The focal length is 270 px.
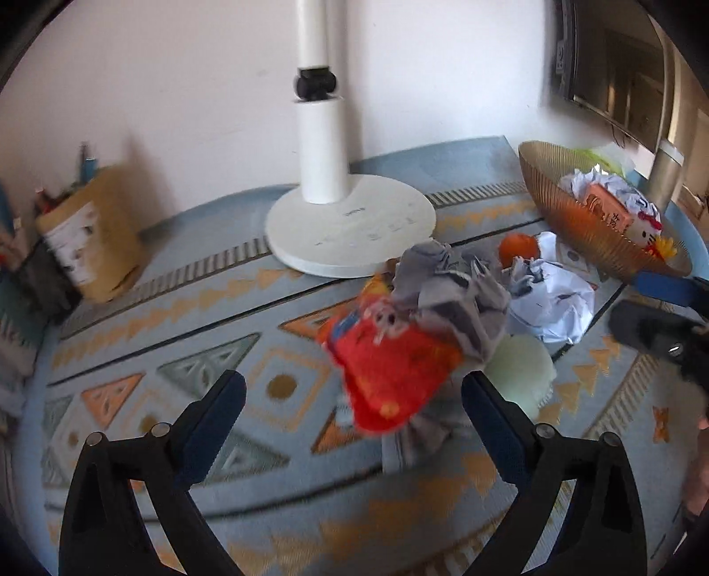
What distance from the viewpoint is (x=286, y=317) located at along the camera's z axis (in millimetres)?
179

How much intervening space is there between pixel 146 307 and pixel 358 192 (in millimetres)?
229

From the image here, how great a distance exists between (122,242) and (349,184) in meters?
0.234

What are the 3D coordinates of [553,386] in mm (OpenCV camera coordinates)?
(129, 58, 132)

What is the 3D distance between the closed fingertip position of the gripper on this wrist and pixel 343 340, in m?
0.015

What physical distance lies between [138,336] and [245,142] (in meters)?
0.215

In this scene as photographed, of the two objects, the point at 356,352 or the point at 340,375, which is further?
the point at 340,375

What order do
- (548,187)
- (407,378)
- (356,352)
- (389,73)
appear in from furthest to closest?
1. (389,73)
2. (548,187)
3. (356,352)
4. (407,378)

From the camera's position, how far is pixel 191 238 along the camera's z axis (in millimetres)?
249

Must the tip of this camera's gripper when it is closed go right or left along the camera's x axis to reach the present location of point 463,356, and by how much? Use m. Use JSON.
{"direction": "right", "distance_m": 0.046}

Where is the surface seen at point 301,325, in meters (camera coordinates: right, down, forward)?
(-0.033, 0.019, 0.175)

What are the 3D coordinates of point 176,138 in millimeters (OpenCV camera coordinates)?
(-177, -160, 199)

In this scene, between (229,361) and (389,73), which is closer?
(229,361)

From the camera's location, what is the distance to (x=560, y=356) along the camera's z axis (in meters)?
0.144

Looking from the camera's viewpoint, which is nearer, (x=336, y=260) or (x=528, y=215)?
(x=336, y=260)

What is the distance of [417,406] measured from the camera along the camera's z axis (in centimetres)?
10.4

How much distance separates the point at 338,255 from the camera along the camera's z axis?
19.7cm

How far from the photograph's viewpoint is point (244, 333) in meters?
0.172

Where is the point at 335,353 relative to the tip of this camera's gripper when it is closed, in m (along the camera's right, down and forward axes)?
(-0.008, -0.005, 0.010)

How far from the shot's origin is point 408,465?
0.376ft

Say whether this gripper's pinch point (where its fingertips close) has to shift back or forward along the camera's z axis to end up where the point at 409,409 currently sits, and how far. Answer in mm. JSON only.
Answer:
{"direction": "back", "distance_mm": 26}

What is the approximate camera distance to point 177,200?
24.8 cm

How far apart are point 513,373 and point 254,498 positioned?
0.148m

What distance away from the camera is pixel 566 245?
0.725 ft

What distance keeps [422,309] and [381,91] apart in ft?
0.899

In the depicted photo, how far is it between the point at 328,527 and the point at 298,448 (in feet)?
0.148

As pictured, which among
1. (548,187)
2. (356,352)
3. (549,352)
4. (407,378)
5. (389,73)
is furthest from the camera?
(389,73)
